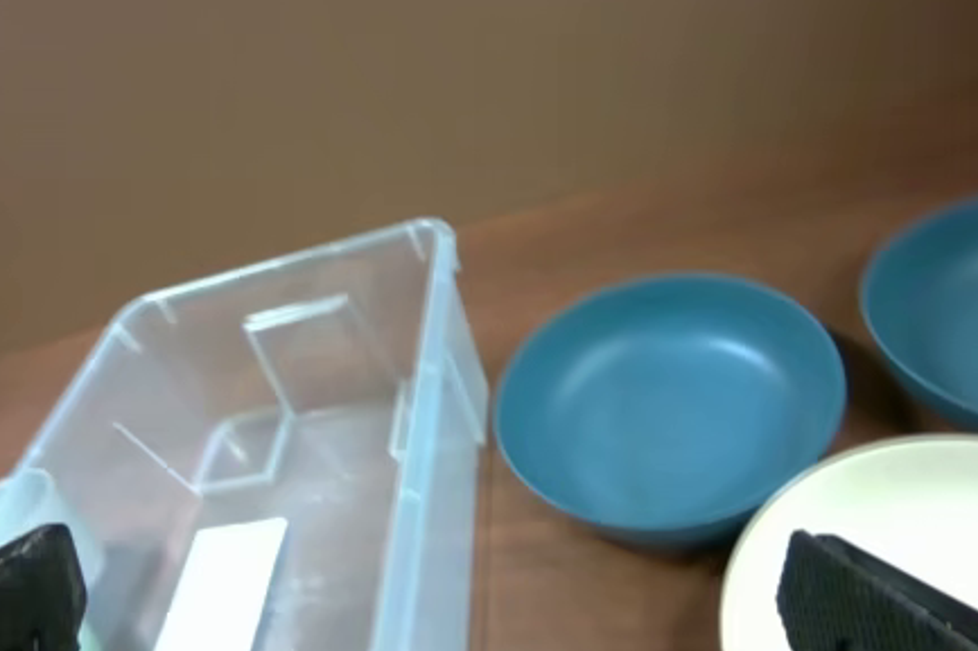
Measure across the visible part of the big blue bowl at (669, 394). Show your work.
Physical span: about 19.3 cm
Edges: (553, 505), (788, 296)
Apparent span = sqrt((788 - 553)^2 + (505 - 296)^2) = 314 px
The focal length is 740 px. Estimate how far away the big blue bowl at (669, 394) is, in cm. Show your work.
Depth = focal length * physical span / apparent span = 740 * 19.3 / 314 = 45.5 cm
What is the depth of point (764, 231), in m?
0.587
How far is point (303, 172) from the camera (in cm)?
74.1
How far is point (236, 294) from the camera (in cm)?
55.1
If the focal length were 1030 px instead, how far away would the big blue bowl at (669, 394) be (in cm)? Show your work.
Depth = focal length * physical span / apparent span = 1030 * 19.3 / 314 = 63.3 cm
